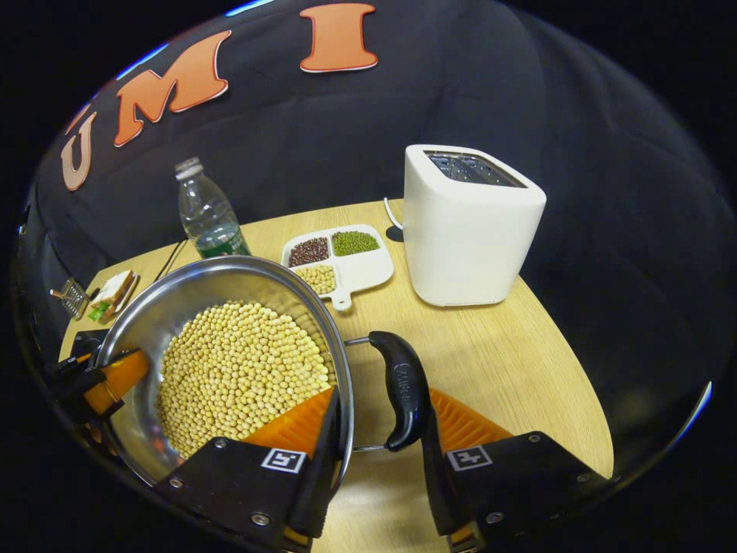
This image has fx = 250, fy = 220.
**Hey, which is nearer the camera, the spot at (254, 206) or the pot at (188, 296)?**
The pot at (188, 296) is nearer.

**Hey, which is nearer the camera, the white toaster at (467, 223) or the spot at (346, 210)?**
The white toaster at (467, 223) is nearer.

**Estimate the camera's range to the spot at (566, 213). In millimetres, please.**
Maybe 542 millimetres.

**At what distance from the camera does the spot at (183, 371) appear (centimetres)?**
It's about 17.2 centimetres away.

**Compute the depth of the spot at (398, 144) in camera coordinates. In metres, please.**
The camera is 0.539 metres from the spot at (398, 144).

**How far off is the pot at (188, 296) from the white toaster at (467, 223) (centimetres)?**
I get 26.8 centimetres.

